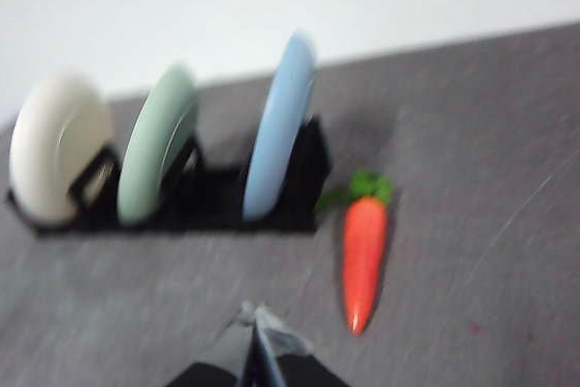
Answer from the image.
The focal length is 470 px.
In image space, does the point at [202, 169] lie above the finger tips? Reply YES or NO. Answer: YES
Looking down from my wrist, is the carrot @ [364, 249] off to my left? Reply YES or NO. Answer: NO
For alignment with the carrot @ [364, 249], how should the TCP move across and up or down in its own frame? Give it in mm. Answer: 100mm right; 100mm down
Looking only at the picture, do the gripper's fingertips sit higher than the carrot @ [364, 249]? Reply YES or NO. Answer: NO
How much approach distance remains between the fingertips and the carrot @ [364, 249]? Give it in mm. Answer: roughly 276mm
